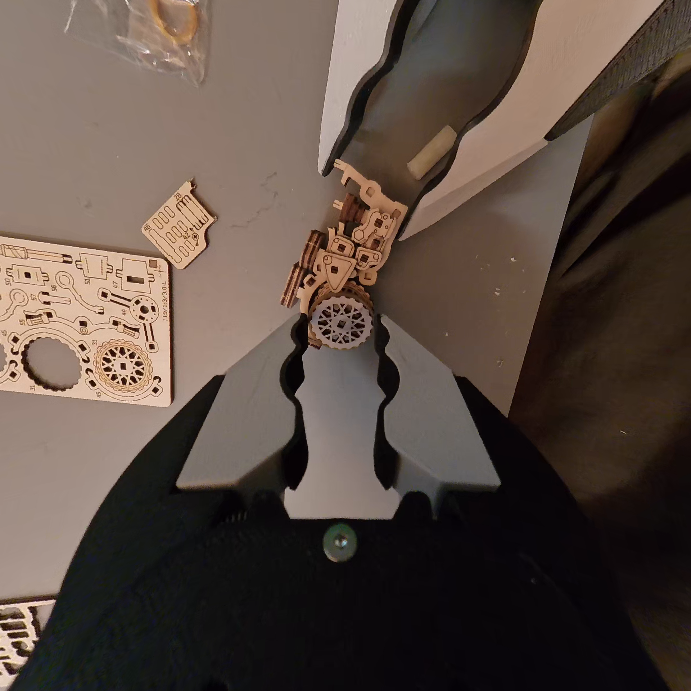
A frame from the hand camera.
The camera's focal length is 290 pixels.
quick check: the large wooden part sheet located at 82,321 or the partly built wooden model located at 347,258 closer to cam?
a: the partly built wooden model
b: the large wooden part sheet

a

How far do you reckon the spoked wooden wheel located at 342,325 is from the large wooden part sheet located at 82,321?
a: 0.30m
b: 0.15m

b

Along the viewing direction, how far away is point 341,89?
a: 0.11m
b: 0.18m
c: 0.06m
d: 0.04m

a

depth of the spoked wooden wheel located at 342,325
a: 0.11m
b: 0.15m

b

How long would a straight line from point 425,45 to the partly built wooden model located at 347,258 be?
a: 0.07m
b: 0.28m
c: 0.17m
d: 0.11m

d

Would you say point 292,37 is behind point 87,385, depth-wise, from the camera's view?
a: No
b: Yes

a

